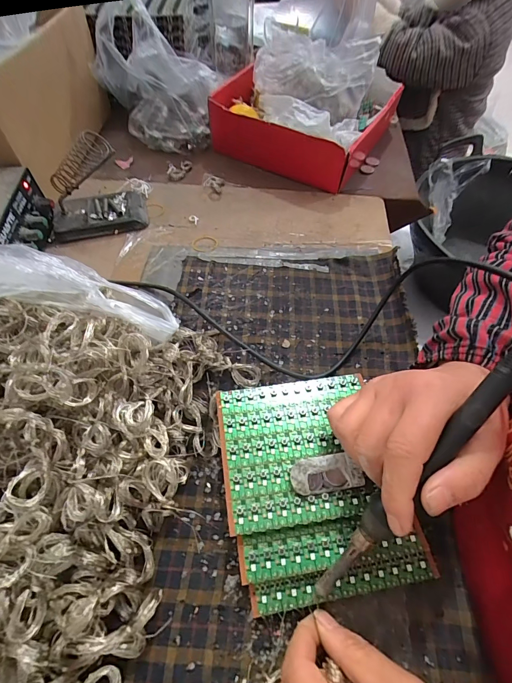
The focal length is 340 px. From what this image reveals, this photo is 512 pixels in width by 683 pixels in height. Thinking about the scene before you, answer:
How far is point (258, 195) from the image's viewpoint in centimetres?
47.1

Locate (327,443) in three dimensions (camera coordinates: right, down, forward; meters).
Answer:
(0.055, 0.079, 0.264)

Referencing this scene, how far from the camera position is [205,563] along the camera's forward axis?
243 mm

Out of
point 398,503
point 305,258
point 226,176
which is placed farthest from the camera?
point 226,176

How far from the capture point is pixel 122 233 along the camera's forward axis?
1.393 feet

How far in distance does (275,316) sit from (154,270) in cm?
14.8

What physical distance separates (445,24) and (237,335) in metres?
0.70

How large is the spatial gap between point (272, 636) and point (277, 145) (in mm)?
507

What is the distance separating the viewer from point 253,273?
15.39 inches

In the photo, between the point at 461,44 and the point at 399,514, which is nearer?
the point at 399,514

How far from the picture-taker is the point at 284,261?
15.76 inches

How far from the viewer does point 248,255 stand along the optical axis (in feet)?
1.33

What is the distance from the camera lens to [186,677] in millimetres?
212

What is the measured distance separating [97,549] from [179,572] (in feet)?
0.19

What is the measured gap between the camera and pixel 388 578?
230 mm

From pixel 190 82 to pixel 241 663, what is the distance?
60.8cm

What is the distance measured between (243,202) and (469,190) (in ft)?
1.87

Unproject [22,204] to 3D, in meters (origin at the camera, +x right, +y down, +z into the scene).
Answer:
(-0.249, -0.146, 0.366)

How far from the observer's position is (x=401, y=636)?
0.730 ft

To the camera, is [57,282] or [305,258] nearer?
[57,282]

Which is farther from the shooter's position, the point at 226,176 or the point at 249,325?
the point at 226,176

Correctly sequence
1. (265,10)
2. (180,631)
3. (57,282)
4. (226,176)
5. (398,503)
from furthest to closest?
(265,10) > (226,176) > (57,282) > (180,631) > (398,503)

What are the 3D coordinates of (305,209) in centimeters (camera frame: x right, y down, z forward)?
(6.5, -17.5, 45.6)
